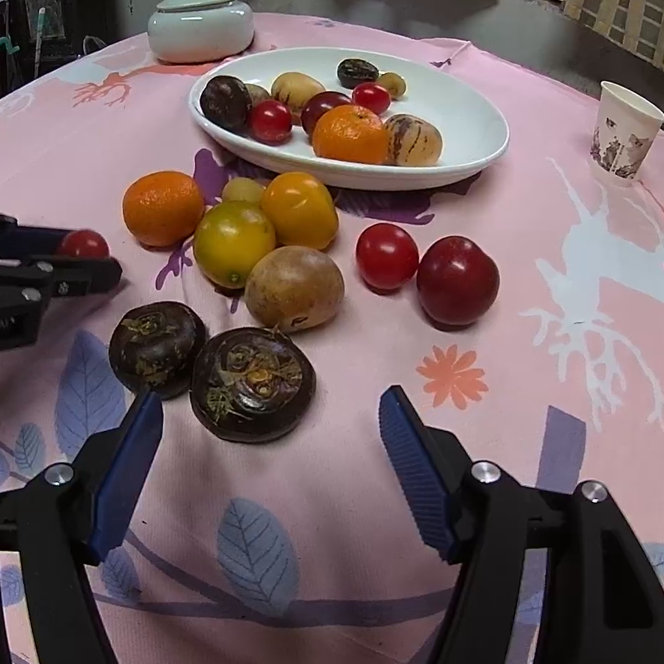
For the orange citrus @ (x=165, y=206), the width is 43mm.
From the image, the width of the red tomato @ (x=385, y=252) is estimated at 30mm.
The orange citrus @ (x=165, y=206) and the white plate @ (x=475, y=132) sit about 251mm from each other.
